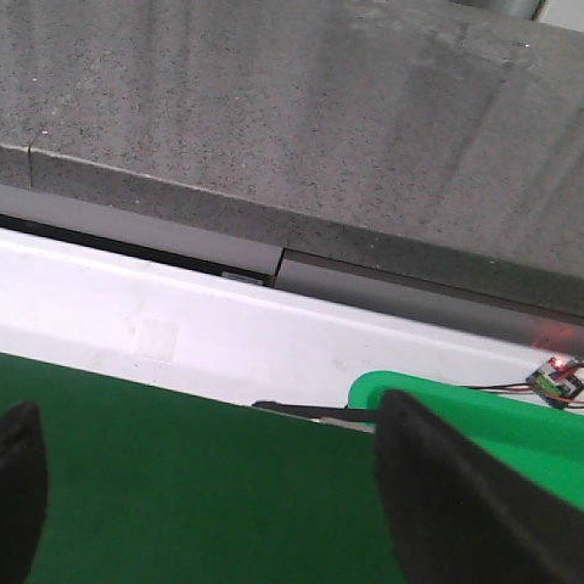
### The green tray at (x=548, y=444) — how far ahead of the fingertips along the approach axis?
Roughly 28.5 cm.

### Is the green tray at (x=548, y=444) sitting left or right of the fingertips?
Hmm, right.

